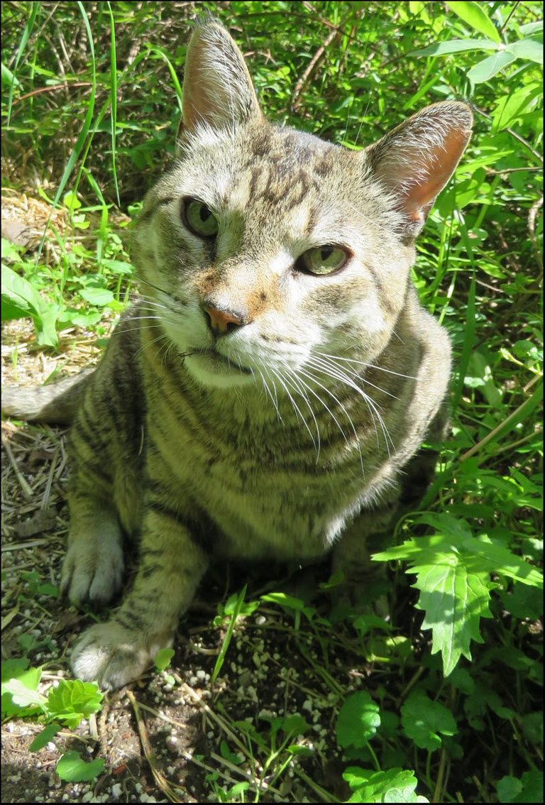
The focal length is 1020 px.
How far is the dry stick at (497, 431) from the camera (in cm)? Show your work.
Edge pixels: (461, 461), (542, 389)
Physical size ≈ 5.0 cm
Size in the image = √((542 − 461)² + (461 − 389)²) = 108 px
Depth = focal length × physical size ÷ size in the image = 1020 × 5.0 ÷ 108 = 47.2 cm
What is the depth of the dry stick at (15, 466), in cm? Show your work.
Edge pixels: (1, 435), (31, 498)
Physical size ≈ 3.5 cm
Size in the image = √((31 − 1)² + (498 − 435)²) = 70 px
Depth = focal length × physical size ÷ size in the image = 1020 × 3.5 ÷ 70 = 51.0 cm
